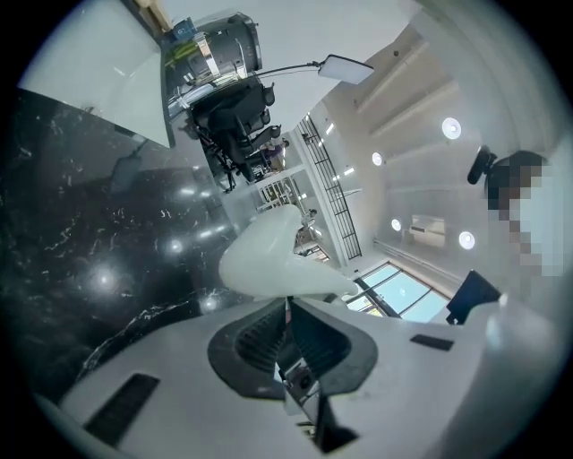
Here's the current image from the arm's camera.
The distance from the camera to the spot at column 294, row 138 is 5.86 meters.
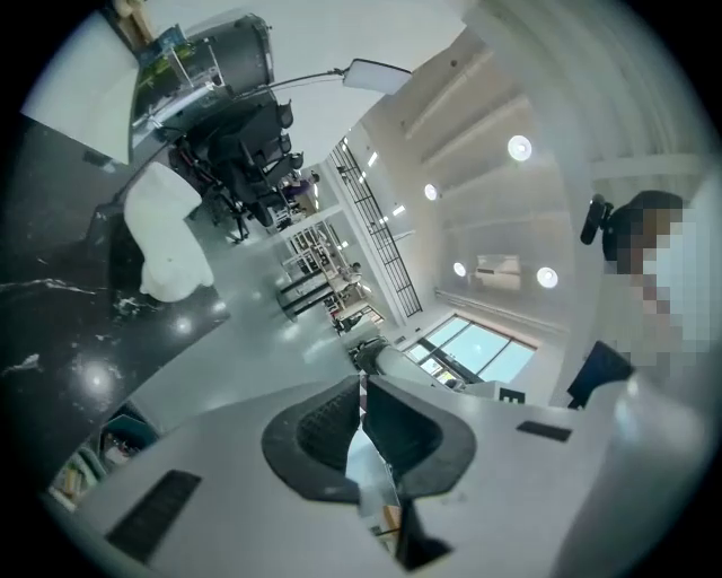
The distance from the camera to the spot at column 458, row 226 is 6.20 meters.
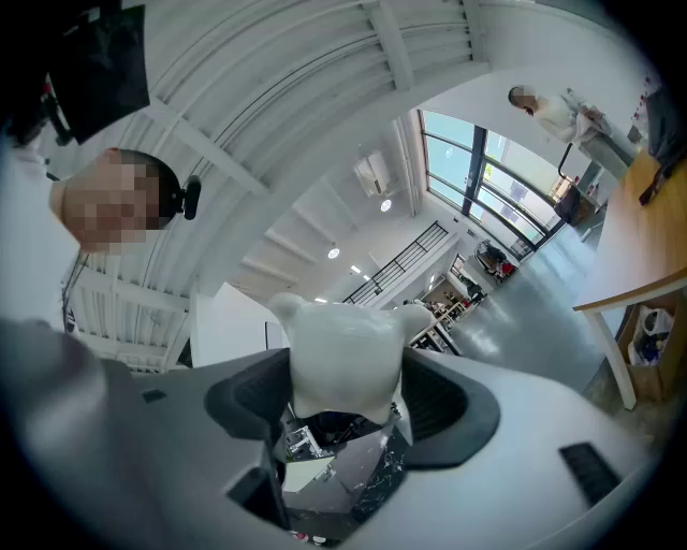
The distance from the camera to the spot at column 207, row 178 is 1.17 meters.
